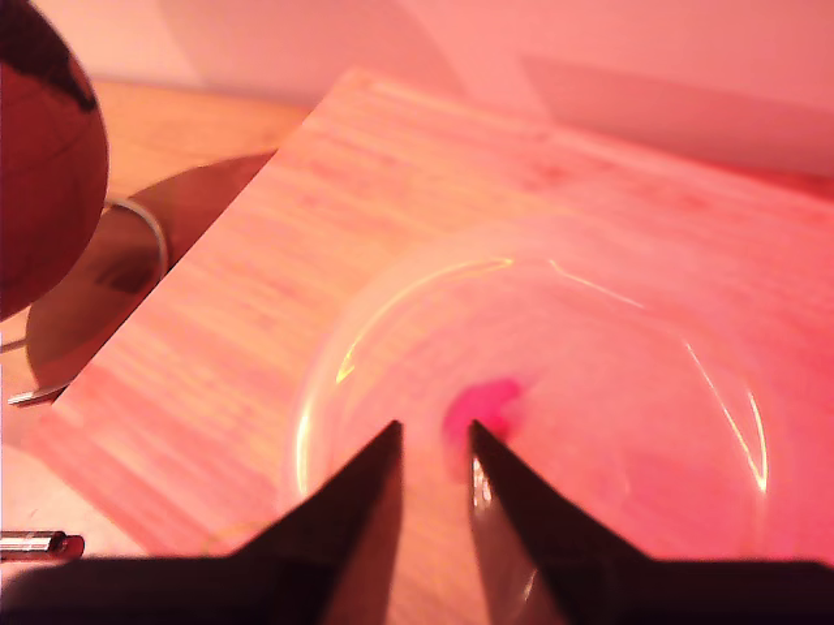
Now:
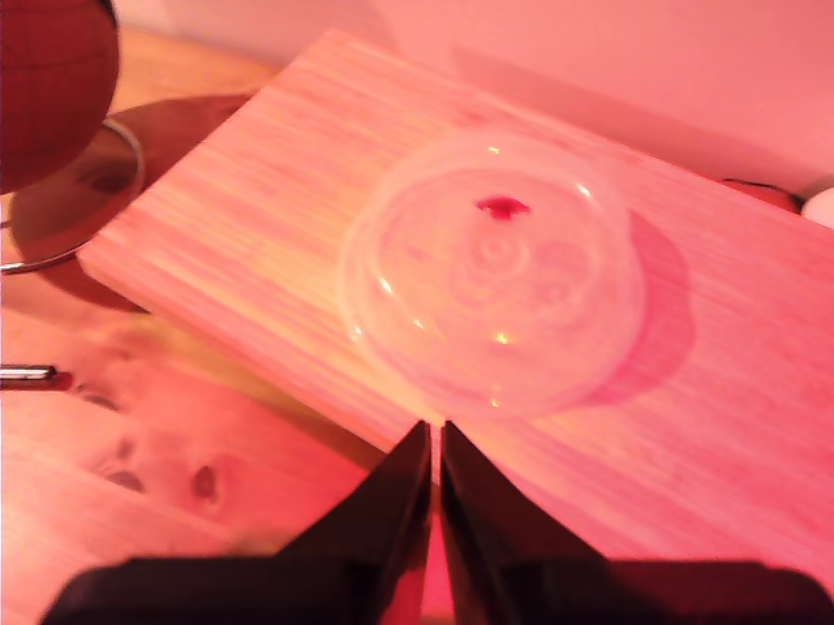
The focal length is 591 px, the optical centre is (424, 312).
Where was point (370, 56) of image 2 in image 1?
[402, 101]
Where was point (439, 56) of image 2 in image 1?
[503, 73]
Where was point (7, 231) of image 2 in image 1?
[23, 350]
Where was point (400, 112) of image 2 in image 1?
[444, 179]
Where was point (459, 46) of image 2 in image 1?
[527, 57]
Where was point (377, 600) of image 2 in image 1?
on the gripper
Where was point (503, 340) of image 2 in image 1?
hidden
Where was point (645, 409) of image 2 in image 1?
out of view
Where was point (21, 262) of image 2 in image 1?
[34, 391]
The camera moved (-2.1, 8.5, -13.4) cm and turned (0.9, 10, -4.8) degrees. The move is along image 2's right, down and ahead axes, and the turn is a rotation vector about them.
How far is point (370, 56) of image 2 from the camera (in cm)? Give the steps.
In image 1: (402, 101)
Lens distortion: small
With the camera's turn undone = (402, 101) rotated by (-0.9, -10, 4.8) degrees = (315, 102)
Disparity in x = 315 - 370 = -55 px
Pixels from centre = 315 - 424 = -109 px
Depth = (focal length * move right - pixels from centre * move ahead) / disparity = (591 * (-2.1) - (-109) * (-13.4)) / (-55) = (-1241.1 - 1460.6) / (-55) = -2701.7 / (-55) = 49.1 cm
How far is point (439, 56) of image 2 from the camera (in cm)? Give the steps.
In image 1: (503, 73)
Lens distortion: small
With the camera's turn undone = (503, 73) rotated by (-0.9, -10, 4.8) degrees = (418, 89)
Disparity in y = 89 - 56 = 33 px
Pixels from centre = 89 - 312 = -223 px
Depth = (focal length * move down - pixels from centre * move ahead) / disparity = (591 * 8.5 - (-223) * (-13.4)) / 33 = (5023.5 - 2988.2) / 33 = 2035.3 / 33 = 61.7 cm
